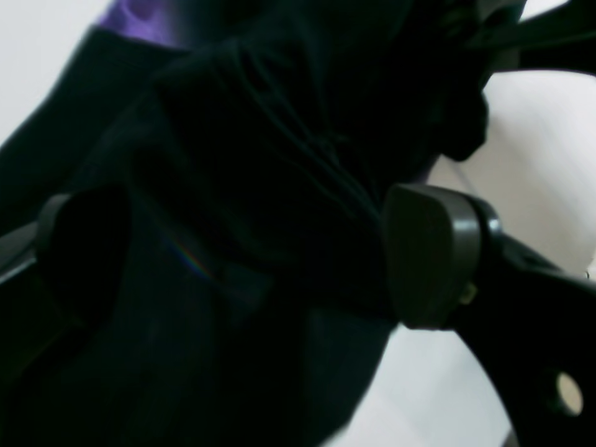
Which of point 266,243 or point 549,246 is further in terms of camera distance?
point 549,246

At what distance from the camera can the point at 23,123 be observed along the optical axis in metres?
0.123

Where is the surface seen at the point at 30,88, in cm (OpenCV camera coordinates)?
(-10.9, -5.5, 12.7)

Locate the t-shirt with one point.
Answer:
(247,162)

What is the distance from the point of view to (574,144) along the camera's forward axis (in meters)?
0.224

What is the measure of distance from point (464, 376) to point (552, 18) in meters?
0.186

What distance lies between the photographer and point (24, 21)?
0.126 m

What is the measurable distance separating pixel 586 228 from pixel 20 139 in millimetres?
313

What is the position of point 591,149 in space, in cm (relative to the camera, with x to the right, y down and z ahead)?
(18.4, -4.7, 22.9)

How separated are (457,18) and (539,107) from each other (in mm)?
96

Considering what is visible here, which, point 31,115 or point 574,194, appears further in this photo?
point 574,194

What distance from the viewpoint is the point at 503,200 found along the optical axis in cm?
21.0

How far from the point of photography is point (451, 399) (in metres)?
0.208

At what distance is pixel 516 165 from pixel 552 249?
5.9cm

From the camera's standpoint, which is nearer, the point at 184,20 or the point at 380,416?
the point at 184,20

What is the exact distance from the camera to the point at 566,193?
22.4 centimetres

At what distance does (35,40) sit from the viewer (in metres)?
0.127

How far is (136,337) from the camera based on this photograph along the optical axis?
0.145 meters
